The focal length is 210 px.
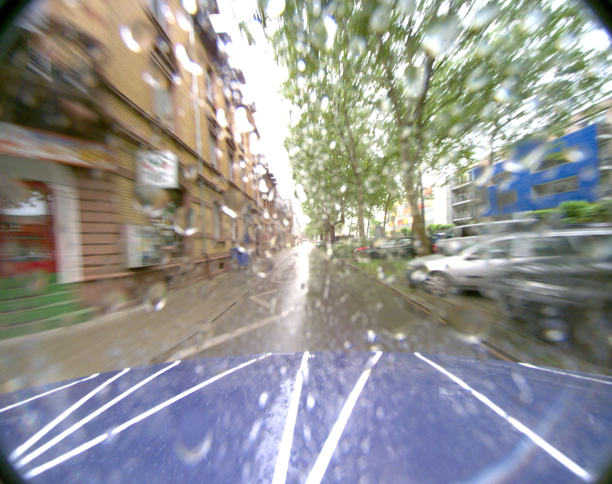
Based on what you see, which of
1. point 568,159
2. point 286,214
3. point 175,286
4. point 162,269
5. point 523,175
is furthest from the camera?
point 286,214

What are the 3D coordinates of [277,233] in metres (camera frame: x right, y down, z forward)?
(-4.49, -1.62, 32.68)

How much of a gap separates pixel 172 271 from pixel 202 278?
2060mm

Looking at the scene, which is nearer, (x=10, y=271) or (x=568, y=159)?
(x=10, y=271)

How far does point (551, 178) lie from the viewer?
78.3ft

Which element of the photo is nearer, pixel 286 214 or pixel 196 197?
pixel 196 197

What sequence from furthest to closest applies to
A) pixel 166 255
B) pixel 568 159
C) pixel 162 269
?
pixel 568 159, pixel 166 255, pixel 162 269

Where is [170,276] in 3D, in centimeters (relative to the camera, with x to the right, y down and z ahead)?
(-424, 99, 664)

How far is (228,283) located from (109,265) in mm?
4295

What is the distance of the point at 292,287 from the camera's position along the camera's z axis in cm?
779

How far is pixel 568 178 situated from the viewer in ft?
73.3

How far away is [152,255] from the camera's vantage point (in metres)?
5.58

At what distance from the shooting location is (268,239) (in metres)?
24.3

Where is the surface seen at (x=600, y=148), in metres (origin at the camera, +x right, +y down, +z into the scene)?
(27.00, -8.86, 19.80)

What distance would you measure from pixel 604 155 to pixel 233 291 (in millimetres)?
33526

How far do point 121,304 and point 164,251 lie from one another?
7.85 feet

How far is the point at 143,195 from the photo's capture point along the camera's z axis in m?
5.77

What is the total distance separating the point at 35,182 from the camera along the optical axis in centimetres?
460

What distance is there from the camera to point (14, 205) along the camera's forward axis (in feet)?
14.6

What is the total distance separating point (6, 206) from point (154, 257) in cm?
266

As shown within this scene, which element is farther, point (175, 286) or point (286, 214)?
point (286, 214)

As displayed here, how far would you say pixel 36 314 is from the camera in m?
3.91

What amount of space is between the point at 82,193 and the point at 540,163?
119 feet
